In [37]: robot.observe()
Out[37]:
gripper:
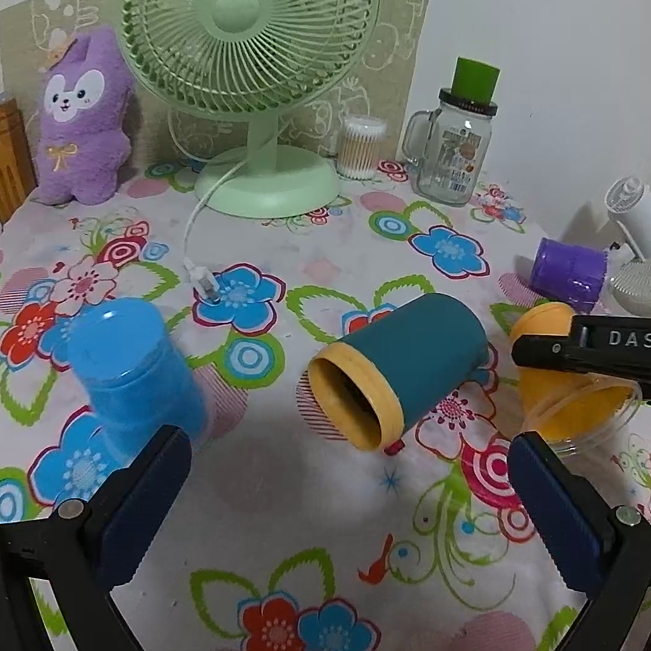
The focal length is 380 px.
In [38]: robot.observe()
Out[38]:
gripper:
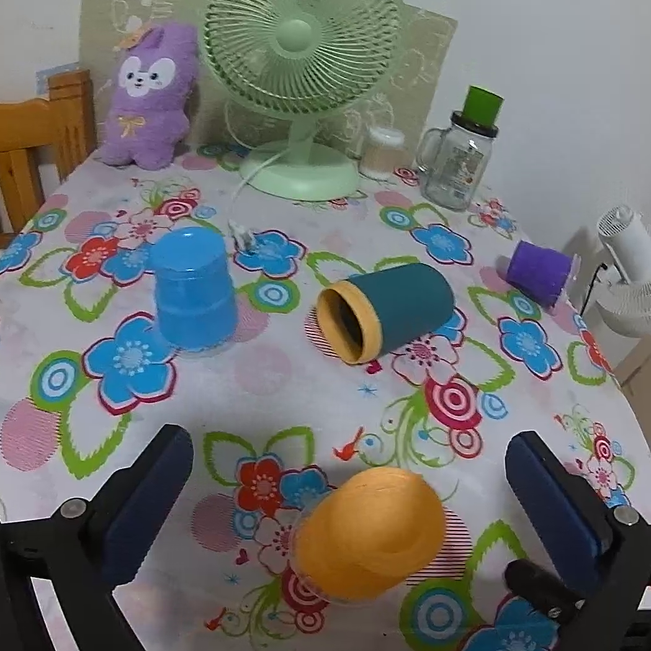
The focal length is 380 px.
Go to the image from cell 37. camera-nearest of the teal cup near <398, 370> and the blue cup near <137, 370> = The blue cup
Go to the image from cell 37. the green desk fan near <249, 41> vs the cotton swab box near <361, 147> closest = The green desk fan
